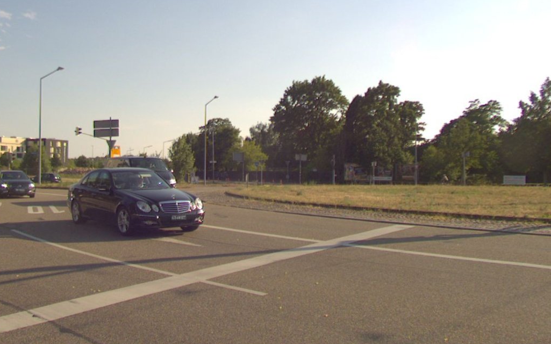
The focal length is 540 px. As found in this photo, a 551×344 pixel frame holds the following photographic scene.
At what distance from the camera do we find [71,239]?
33.7 ft

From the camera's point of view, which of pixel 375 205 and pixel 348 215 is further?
pixel 375 205

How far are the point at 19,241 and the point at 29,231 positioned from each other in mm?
1724

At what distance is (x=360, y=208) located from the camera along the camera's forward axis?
17.6 metres

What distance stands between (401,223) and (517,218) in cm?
289

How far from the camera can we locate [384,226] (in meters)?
13.7

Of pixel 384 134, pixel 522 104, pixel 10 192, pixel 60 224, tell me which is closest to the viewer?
pixel 60 224

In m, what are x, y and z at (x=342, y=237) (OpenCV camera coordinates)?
(1.32, 1.31, 11.40)

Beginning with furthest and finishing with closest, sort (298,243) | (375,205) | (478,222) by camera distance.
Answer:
(375,205), (478,222), (298,243)

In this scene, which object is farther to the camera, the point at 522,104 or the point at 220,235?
the point at 522,104

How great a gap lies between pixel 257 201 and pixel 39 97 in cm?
3251

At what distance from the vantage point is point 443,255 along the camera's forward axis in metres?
9.36

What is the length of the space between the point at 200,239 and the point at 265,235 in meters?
1.57

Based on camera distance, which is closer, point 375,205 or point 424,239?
point 424,239

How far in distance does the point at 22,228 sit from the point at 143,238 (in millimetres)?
3640

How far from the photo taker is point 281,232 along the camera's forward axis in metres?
12.1

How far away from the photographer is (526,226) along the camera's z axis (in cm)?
1352

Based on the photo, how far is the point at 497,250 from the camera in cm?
1002

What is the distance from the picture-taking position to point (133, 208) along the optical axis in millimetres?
11271

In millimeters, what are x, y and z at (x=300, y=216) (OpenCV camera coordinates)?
(657, 1270, 16005)

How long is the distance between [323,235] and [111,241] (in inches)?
176

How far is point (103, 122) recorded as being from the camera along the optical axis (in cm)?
3679

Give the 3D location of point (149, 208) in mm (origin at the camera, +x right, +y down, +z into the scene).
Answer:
(-2730, 763, 11326)
